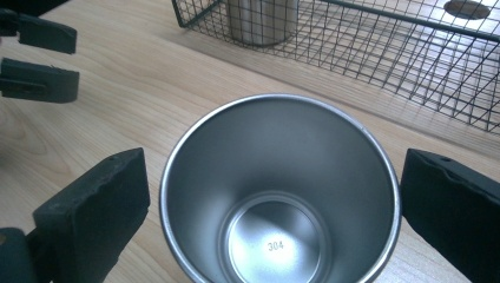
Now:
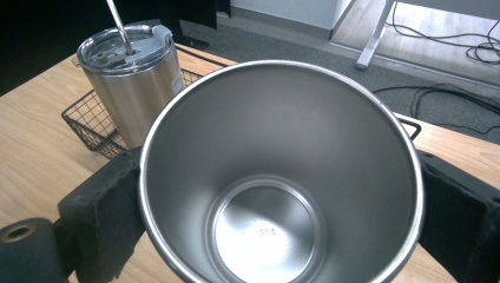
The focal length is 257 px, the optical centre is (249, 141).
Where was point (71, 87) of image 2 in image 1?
out of view
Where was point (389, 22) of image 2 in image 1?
out of view
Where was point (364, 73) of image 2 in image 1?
hidden
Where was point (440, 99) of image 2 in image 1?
out of view
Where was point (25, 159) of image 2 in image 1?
[113, 39]
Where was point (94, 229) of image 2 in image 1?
on the gripper
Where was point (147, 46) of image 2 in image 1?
out of view
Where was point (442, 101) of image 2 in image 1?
out of view
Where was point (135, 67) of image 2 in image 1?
out of view
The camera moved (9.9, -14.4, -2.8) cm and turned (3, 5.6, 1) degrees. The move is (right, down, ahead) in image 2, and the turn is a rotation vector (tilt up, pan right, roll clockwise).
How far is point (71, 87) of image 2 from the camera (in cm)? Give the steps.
Same point in image 1: out of view, so can't triangulate
Depth by eye ≈ 46.2 cm
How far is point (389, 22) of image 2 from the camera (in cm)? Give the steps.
Same point in image 1: out of view, so can't triangulate
Depth by eye ≈ 182.2 cm
